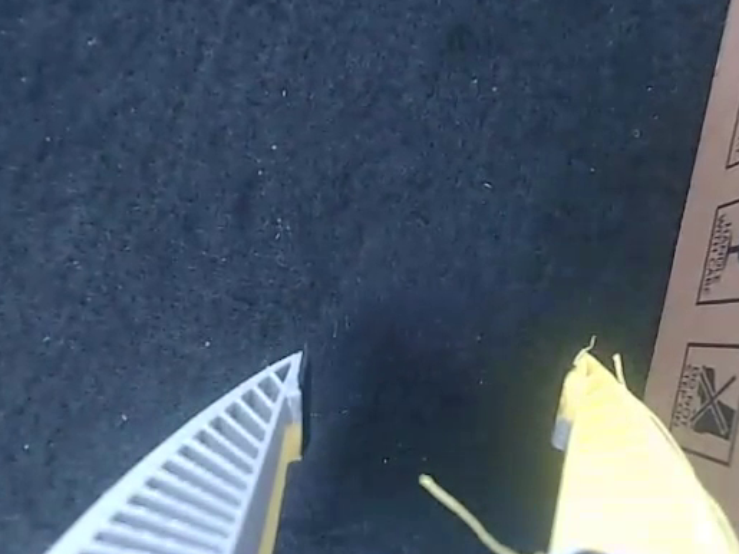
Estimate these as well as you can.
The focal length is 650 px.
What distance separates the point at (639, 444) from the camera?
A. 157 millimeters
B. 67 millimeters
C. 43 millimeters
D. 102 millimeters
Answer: D.
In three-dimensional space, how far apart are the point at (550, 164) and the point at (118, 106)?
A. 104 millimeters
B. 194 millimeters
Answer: A.
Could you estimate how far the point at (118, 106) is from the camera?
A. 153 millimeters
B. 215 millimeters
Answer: A.
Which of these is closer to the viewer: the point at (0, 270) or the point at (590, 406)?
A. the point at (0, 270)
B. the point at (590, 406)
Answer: B.
